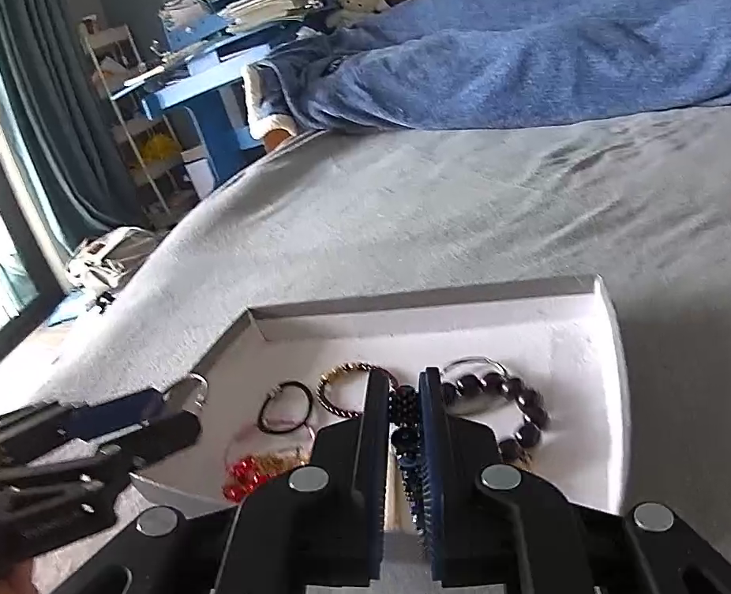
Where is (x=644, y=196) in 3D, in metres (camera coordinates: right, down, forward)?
(0.292, -0.103, 0.442)

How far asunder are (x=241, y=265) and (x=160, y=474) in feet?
1.14

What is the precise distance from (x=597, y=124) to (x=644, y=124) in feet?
0.34

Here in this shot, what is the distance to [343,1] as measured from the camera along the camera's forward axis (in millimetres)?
1483

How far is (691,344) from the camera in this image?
262 millimetres

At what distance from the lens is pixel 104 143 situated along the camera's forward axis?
1895mm

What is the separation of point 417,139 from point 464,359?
2.218 feet

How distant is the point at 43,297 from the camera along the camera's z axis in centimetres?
185.4

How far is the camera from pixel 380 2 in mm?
1475

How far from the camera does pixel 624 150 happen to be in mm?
560

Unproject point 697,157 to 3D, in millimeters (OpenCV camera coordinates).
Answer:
(409, -168, 480)

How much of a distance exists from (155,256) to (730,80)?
1010 mm

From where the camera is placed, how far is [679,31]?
2.154ft

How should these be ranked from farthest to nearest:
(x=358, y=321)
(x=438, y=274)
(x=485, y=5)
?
(x=485, y=5)
(x=438, y=274)
(x=358, y=321)

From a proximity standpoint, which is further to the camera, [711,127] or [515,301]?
[711,127]

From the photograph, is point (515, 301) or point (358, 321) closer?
point (515, 301)

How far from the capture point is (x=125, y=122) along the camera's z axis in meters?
1.96

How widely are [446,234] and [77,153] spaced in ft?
6.18

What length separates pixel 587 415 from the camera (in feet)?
0.81

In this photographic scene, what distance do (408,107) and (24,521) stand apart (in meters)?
0.98

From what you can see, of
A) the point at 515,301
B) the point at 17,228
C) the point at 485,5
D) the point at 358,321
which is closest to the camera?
the point at 515,301

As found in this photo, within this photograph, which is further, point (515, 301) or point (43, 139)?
point (43, 139)

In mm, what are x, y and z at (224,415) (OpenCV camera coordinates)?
(-109, 92, 356)
